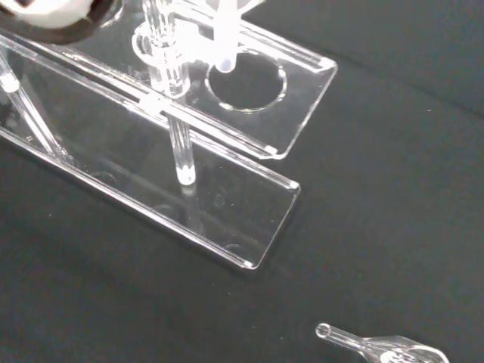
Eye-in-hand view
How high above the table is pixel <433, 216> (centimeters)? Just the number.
0.0
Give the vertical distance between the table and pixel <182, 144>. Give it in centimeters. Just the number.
2.1
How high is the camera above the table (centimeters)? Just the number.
39.6
